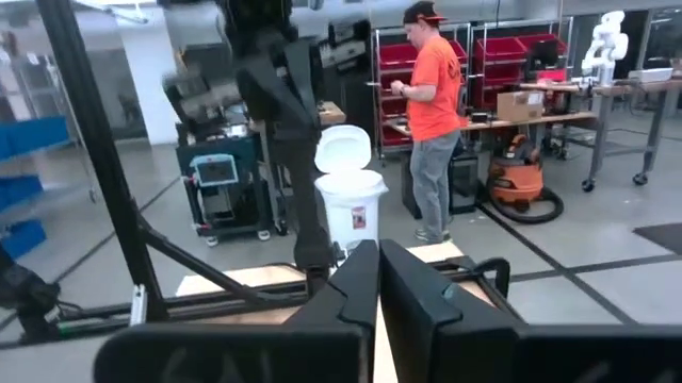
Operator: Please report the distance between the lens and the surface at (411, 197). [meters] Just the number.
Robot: 3.21
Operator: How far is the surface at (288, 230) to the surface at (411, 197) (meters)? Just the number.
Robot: 1.17
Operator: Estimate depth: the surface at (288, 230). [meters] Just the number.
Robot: 3.01
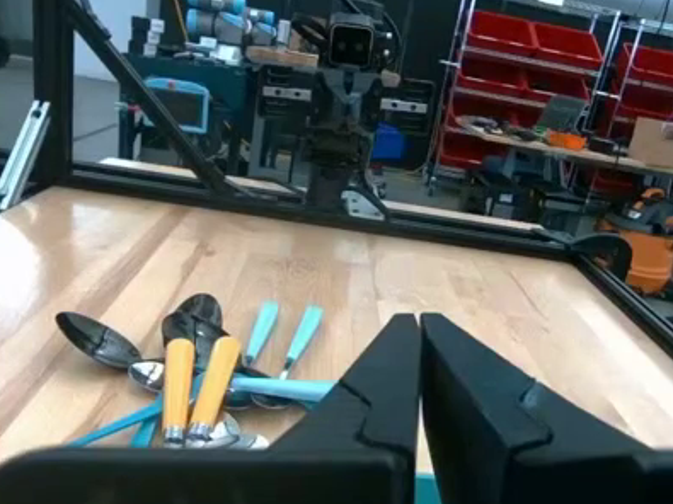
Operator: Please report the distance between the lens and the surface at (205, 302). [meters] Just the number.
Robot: 0.45
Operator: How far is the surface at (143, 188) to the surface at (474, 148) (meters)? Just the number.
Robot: 4.21
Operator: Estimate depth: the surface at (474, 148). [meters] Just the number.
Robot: 4.62
